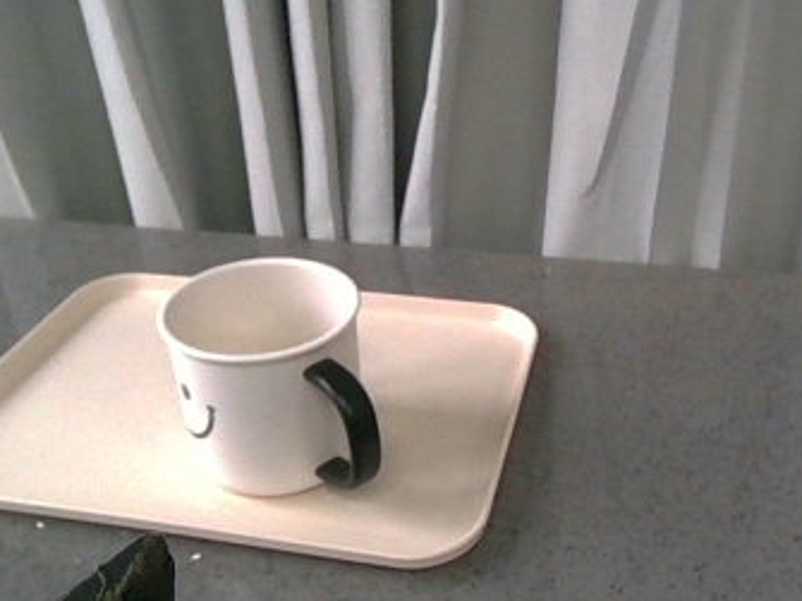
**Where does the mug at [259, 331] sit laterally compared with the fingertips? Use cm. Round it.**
13 centimeters left.

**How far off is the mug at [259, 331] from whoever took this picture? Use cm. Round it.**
About 49 centimeters.

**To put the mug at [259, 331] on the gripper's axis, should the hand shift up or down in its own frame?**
Down.

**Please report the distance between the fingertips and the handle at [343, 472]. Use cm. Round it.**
About 36 centimeters.

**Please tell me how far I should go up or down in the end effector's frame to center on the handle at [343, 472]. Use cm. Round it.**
20 centimeters down.

